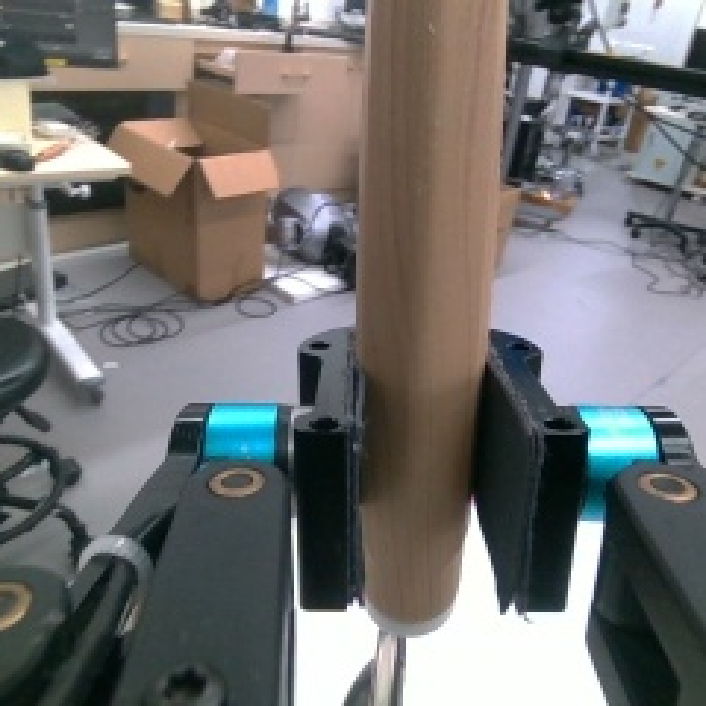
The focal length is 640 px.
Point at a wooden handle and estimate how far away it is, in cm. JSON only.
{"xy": [442, 295], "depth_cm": 8.6}
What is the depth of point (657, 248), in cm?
347.3
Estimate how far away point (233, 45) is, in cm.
259.1
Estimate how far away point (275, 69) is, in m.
2.563
